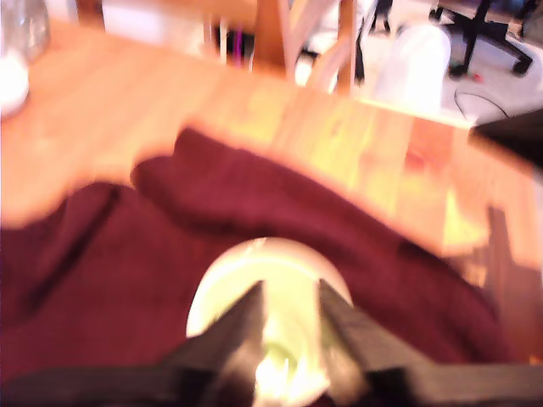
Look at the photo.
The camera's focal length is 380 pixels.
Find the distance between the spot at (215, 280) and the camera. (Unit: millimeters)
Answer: 210 millimeters
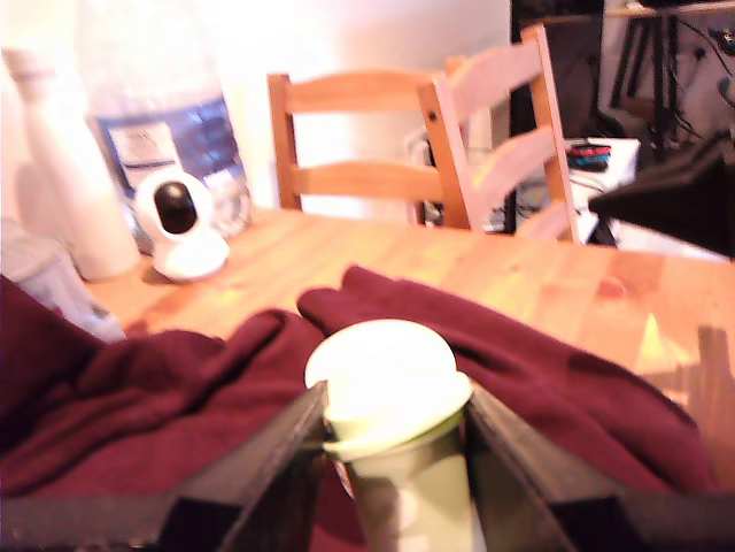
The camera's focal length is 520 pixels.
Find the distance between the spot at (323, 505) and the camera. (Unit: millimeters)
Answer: 309 millimeters
